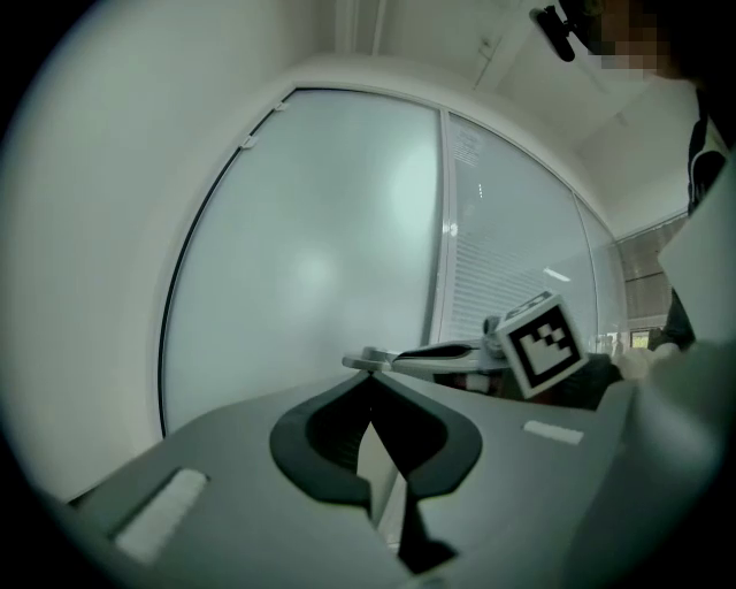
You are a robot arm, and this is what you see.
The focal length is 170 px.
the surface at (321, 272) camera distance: 49 cm
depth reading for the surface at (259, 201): 50 cm
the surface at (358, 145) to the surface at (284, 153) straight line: 30 cm
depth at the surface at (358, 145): 58 cm
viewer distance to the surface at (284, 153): 54 cm
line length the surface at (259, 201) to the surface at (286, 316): 41 cm
